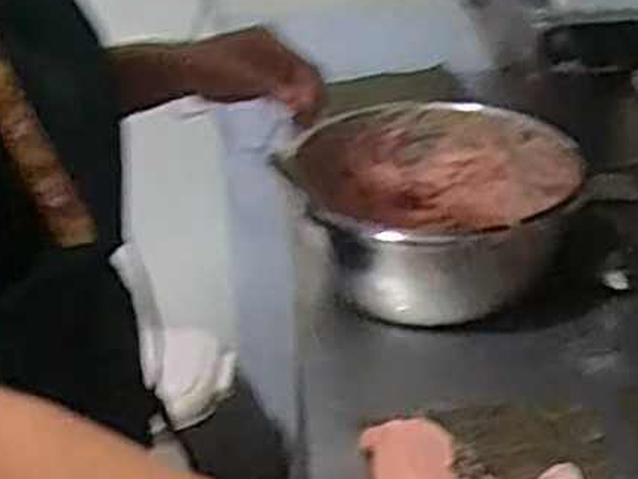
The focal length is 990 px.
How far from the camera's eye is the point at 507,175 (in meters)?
1.025

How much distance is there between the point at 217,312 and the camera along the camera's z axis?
1.595 metres

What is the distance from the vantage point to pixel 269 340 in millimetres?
1626

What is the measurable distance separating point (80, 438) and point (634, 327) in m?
0.545

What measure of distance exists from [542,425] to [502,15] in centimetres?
76.8

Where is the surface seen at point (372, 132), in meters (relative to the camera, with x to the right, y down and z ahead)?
(0.058, -0.112, 1.034)

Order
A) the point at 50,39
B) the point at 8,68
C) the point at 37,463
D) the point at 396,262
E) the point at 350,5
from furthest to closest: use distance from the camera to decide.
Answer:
the point at 350,5 > the point at 396,262 > the point at 50,39 > the point at 8,68 > the point at 37,463

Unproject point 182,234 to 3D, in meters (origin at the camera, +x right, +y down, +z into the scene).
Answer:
(-0.201, -0.007, 1.485)

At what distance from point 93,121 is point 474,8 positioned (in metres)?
0.683

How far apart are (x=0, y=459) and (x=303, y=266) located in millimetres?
472

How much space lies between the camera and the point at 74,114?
85.5cm

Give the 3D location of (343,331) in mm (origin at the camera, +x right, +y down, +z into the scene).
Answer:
(24, 88, 937)

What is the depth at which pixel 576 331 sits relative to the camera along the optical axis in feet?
2.877

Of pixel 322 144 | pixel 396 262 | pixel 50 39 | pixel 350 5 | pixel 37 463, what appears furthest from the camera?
pixel 350 5

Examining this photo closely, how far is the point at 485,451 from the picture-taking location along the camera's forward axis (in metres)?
0.746

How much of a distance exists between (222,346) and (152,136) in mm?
448

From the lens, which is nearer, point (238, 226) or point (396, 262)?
point (396, 262)

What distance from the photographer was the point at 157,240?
4.885ft

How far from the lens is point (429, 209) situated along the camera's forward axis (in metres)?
1.050

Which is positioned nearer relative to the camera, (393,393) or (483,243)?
(483,243)

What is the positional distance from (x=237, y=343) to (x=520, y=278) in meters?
0.852

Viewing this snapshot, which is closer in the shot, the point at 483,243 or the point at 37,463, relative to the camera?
the point at 37,463

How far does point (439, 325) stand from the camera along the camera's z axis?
0.878 metres
